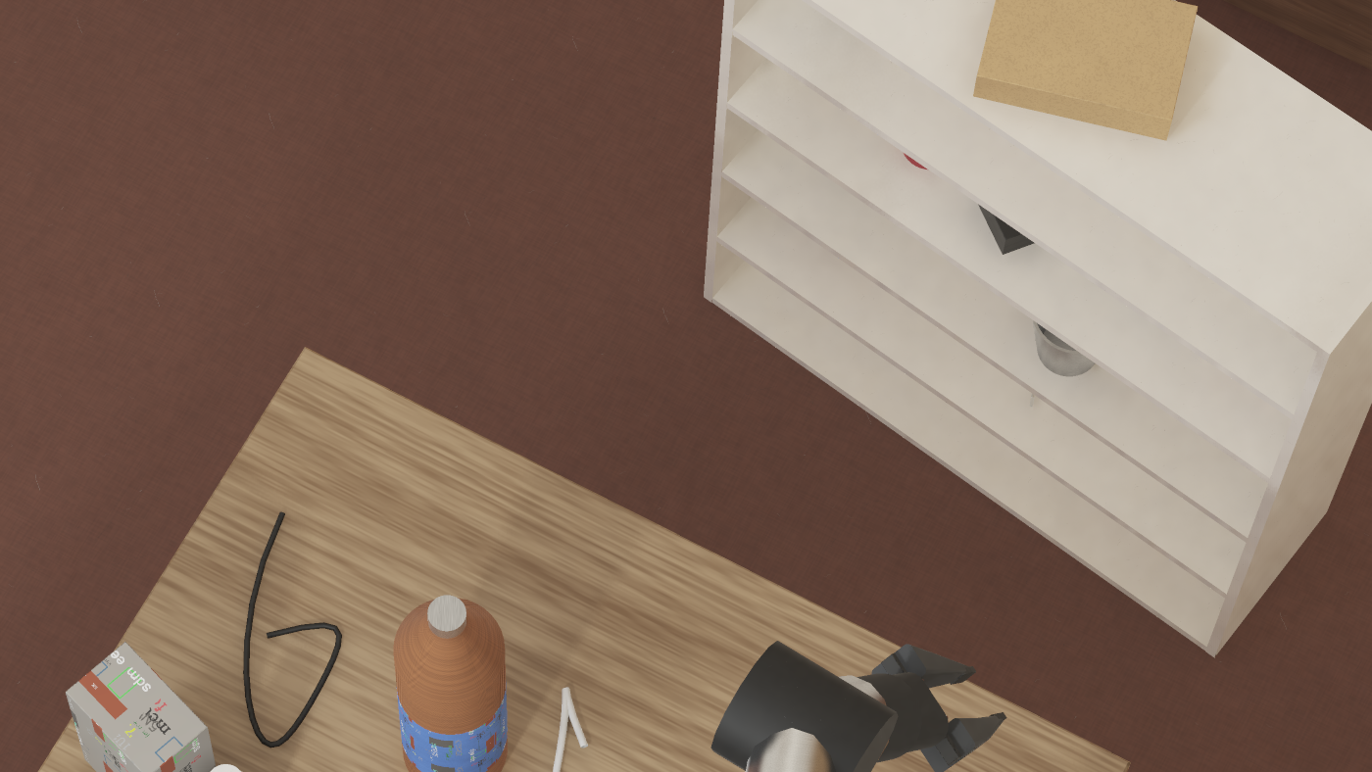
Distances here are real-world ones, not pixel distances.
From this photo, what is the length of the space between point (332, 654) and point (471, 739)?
0.216 meters

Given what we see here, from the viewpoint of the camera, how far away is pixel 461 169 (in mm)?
4715

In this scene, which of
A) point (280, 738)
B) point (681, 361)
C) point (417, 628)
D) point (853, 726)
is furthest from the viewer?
point (681, 361)

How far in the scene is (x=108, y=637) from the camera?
449.1cm

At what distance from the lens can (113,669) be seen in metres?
3.589

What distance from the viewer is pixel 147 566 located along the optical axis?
4.523 meters

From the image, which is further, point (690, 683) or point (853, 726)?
point (690, 683)

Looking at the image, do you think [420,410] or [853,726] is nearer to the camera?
[853,726]

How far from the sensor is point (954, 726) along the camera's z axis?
341.3 centimetres

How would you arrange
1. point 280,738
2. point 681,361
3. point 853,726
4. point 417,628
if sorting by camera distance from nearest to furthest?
point 853,726, point 417,628, point 280,738, point 681,361

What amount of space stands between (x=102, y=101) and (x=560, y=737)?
1266 millimetres

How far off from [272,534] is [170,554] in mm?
738

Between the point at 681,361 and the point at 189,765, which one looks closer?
the point at 189,765

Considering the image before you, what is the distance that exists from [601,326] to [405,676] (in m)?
1.172

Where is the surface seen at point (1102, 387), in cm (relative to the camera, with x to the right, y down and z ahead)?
(40.0, 0.1, 430.0)

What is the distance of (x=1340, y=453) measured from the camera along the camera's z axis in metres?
4.359

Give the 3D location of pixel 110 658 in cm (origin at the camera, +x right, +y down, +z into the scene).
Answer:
(-46.2, 21.9, 359.3)

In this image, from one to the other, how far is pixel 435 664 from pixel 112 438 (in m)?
1.167

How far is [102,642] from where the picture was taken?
4.488m

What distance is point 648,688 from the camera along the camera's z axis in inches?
148.41

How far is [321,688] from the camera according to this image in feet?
12.331

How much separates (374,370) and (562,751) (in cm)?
96.1

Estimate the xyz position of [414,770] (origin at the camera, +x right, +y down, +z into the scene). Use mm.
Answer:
(-225, 319, 3709)
